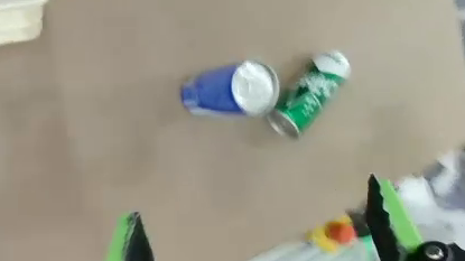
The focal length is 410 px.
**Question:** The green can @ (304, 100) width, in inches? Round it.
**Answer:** 2 inches.

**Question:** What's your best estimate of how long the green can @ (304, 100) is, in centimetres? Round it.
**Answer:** 14 centimetres.

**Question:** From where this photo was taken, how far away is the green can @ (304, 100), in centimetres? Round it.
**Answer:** 52 centimetres.

